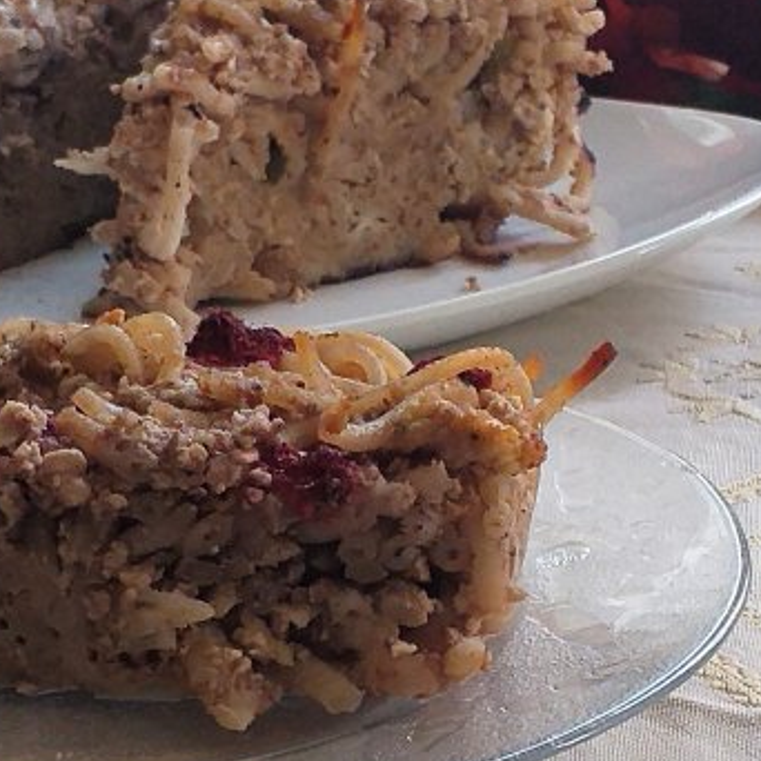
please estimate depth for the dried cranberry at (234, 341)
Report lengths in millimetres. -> 413
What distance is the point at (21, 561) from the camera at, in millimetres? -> 397
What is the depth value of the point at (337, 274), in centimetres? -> 57.9
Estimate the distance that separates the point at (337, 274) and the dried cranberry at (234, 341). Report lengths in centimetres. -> 16.7
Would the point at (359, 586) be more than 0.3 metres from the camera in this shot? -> yes
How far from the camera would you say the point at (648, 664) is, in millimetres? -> 393
